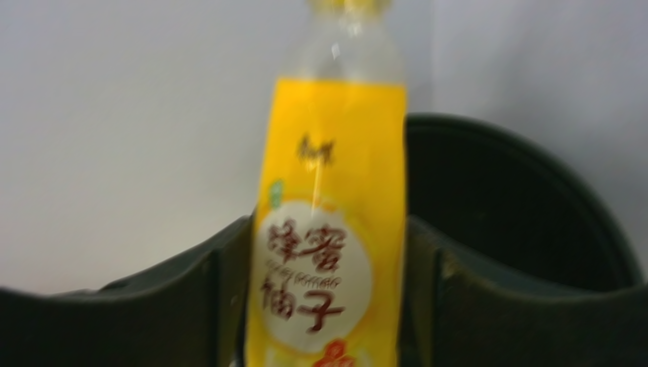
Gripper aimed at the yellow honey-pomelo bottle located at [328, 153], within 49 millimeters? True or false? true
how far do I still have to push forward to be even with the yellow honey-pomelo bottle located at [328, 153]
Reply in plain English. The axial distance from the jaws to the yellow honey-pomelo bottle located at [328, 153] is 7 millimeters.
